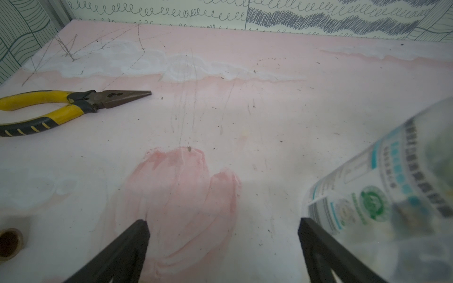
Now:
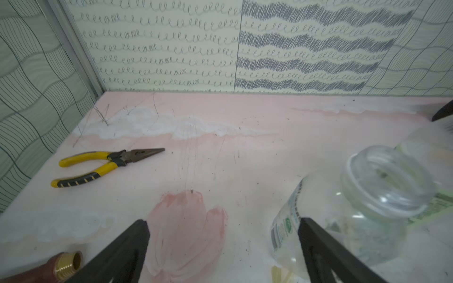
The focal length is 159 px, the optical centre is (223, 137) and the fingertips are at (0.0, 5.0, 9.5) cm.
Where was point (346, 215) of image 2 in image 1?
out of view
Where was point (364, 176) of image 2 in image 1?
out of view
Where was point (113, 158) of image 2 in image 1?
[76, 101]
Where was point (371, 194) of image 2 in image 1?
out of view
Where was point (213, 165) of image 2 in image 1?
[220, 116]
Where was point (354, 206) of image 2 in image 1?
out of view
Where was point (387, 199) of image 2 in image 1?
out of view
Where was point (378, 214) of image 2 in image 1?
out of view
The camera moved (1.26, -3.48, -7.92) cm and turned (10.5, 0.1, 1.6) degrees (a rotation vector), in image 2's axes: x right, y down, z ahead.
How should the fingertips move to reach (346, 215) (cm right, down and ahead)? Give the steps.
Same point in image 1: out of view, so can't triangulate
Depth by eye: about 10.5 cm
Right of the camera: about 8.2 cm
Down from the camera: about 4.9 cm
From the fingertips = (right, down, depth) - fingertips = (8.2, 4.9, 10.5) - (0.0, 5.0, 9.5) = (8.2, -0.1, 1.0) cm
Would closing now pinch that exact spot? no
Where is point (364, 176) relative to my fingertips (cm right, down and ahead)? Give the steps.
Same point in image 1: out of view, so can't triangulate
Depth by eye: about 9.8 cm
Right of the camera: about 8.7 cm
Down from the camera: about 2.2 cm
From the fingertips = (right, down, depth) - fingertips = (8.7, 2.2, 9.8) - (0.0, 5.0, 9.5) = (8.7, -2.8, 0.3) cm
Would closing now pinch that exact spot? no
